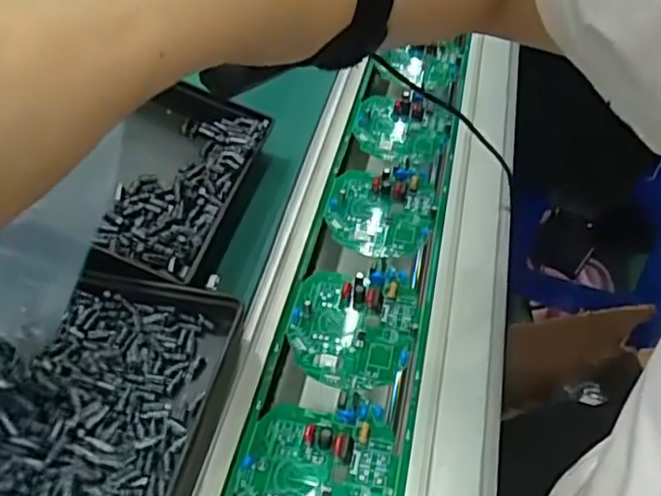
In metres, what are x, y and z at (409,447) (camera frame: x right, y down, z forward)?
(0.046, 0.114, 0.378)

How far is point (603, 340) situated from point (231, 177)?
793 millimetres

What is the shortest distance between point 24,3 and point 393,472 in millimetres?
296

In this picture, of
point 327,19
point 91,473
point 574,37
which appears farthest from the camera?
point 91,473

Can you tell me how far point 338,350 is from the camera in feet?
1.387

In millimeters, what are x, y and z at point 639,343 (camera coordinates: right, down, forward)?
(511, 157, 1049)

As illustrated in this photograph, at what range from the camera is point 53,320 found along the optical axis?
13.73 inches

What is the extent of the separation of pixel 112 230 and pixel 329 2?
0.779ft

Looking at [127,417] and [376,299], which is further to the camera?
[376,299]

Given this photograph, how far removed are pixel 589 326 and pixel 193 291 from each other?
0.779 meters

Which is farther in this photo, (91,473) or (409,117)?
(409,117)

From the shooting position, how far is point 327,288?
0.450 metres

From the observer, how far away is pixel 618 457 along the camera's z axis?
13.73 inches

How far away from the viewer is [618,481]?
0.344 m

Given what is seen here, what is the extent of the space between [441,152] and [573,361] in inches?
25.87

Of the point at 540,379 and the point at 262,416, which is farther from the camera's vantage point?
the point at 540,379

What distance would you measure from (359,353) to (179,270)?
4.92 inches

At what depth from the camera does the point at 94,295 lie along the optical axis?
0.408 metres

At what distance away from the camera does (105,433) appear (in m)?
0.349

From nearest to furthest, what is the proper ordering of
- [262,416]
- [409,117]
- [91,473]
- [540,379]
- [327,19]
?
[327,19]
[91,473]
[262,416]
[409,117]
[540,379]

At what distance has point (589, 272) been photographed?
4.420 feet

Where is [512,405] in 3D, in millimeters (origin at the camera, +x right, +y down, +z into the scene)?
(312, 269, 1109)

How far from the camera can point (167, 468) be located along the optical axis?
349 mm
